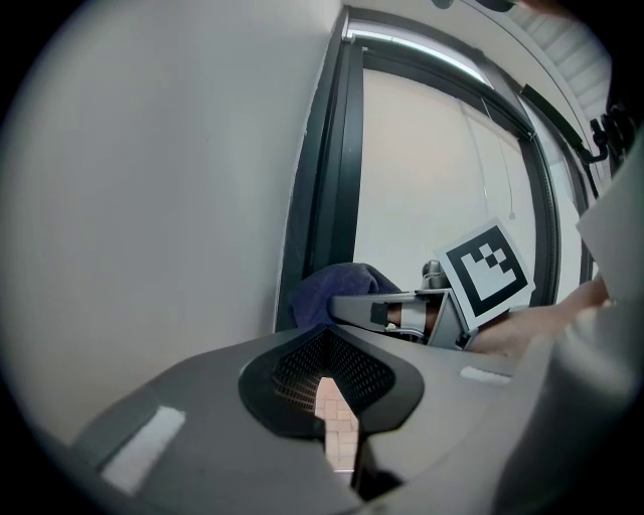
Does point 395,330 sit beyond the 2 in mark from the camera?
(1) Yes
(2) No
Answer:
1
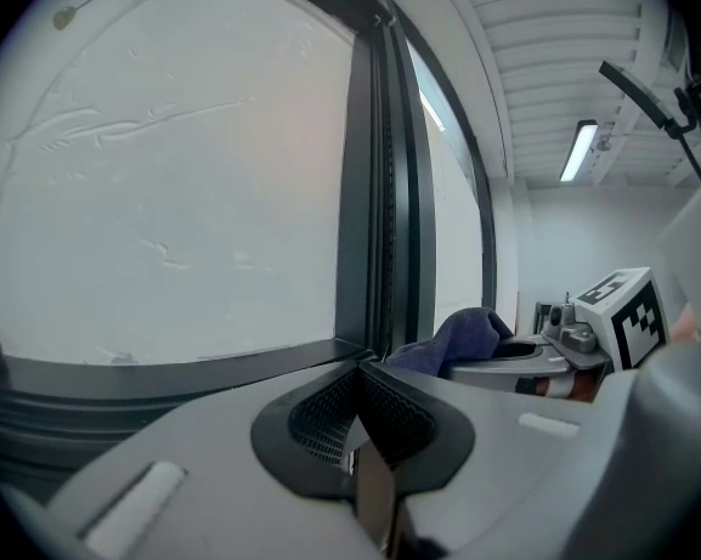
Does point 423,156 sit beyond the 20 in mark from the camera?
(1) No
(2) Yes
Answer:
1
